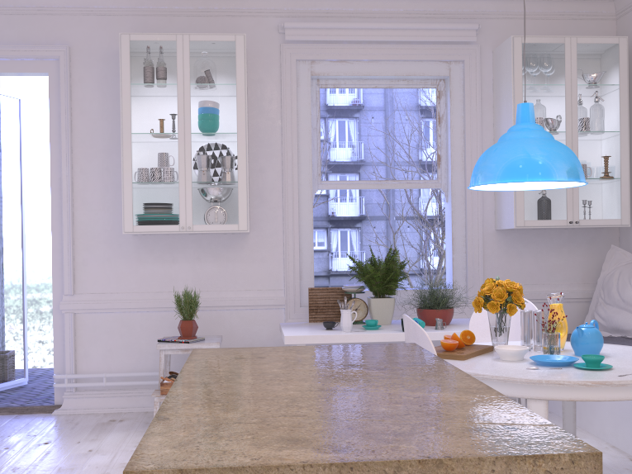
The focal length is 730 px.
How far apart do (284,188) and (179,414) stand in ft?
13.2

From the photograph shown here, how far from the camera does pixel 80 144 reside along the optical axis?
513cm

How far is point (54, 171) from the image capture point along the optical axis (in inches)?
203

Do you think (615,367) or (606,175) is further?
(606,175)

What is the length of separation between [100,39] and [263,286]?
2085mm

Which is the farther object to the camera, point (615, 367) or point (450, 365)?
point (615, 367)

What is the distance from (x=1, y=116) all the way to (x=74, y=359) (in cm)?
216

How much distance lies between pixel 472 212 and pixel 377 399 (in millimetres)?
4145

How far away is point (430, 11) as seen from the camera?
5.35m

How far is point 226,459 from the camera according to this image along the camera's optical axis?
1.00 meters

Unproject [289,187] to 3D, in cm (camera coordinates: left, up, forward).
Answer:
(19, 36, 525)

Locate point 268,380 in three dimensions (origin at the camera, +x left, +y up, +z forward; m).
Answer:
(0.10, -0.31, 1.60)

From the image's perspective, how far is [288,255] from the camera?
5.24 m

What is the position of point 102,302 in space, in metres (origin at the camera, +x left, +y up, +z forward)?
(1.50, -0.46, 5.11)

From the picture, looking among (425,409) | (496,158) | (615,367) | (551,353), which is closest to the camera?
(425,409)

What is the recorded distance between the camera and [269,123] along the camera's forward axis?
5247 mm

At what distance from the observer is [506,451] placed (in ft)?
3.36

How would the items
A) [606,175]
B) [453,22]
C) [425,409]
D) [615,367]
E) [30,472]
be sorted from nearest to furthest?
[425,409]
[615,367]
[30,472]
[606,175]
[453,22]

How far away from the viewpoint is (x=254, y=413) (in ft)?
4.20

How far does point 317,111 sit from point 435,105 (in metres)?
0.89

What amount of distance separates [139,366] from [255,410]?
13.3ft

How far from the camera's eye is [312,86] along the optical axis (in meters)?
5.41
